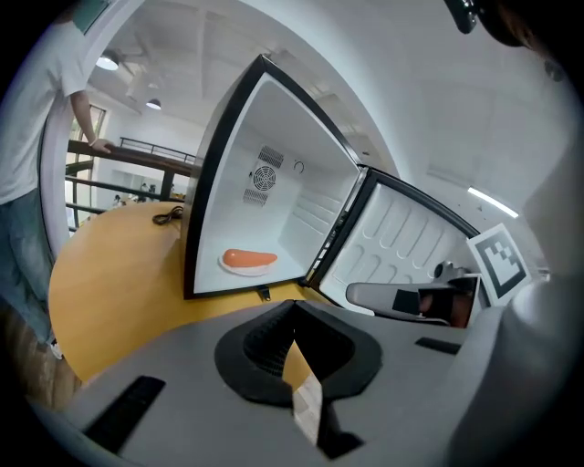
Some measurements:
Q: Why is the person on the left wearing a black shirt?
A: The person's shirt is white, not black.
Q: How far apart are the spot at (x=256, y=139) and the plate @ (x=239, y=269) in real space, point to point? No need to be exact.
A: 0.39 m
Q: Give me the depth of the plate @ (x=239, y=269). No need to be exact.
A: 0.37 m
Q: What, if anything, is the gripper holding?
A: Nothing
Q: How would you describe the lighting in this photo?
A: Bright indoor lighting
Q: Taking 1 m as the threshold, is the spot at (x=281, y=168) beyond it from the camera? Reply YES or NO.
A: NO
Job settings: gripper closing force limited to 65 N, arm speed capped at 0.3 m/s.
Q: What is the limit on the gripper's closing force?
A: 65 N
